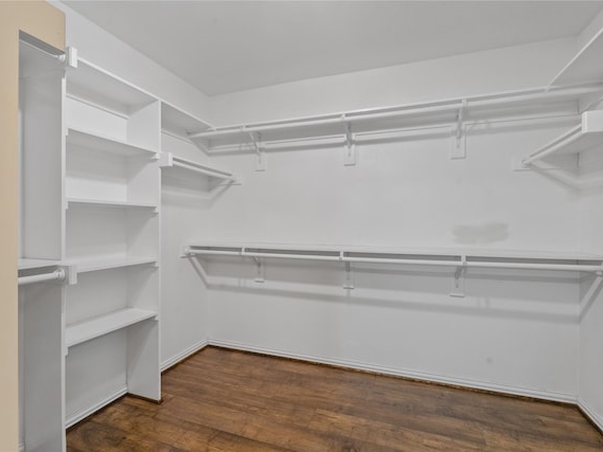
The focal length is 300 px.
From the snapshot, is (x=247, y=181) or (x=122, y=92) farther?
(x=247, y=181)

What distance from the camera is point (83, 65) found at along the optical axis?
1656mm

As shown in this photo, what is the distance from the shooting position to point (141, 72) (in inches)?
93.6

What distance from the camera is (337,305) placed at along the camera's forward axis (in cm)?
266

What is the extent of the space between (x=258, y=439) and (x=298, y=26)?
8.65ft

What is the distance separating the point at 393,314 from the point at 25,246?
7.88 feet

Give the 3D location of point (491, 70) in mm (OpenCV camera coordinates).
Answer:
(1432, -1176, 2279)

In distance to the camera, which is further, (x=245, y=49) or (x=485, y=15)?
(x=245, y=49)

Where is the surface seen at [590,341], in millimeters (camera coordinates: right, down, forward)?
(1887, 754, 1970)

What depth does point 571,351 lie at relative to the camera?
211 cm

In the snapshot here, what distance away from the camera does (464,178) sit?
233 centimetres

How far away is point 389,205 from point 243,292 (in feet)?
5.29

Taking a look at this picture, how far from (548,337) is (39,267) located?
305 centimetres

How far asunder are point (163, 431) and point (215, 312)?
1285 millimetres

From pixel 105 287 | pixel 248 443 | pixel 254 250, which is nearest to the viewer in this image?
pixel 248 443

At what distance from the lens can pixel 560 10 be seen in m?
1.86

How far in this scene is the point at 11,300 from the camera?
21.5 inches

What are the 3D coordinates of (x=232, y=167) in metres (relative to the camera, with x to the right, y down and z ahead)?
(-0.69, -0.58, 3.01)

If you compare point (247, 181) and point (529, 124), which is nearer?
point (529, 124)

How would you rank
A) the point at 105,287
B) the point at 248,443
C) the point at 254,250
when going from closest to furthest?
the point at 248,443
the point at 105,287
the point at 254,250

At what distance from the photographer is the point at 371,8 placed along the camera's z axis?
1.89 m

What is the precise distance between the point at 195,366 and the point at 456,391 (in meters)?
2.12

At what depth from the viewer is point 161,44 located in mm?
2254
